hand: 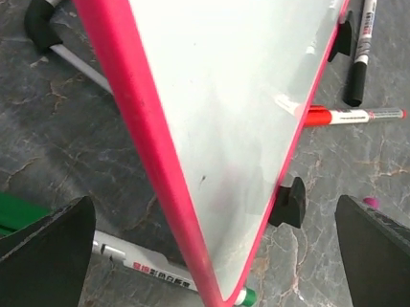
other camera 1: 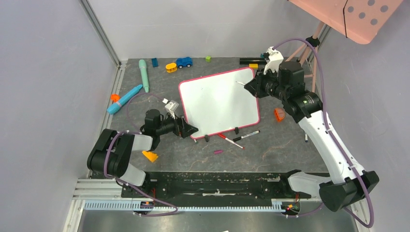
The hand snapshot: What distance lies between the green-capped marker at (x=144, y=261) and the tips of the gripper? about 2.1 in
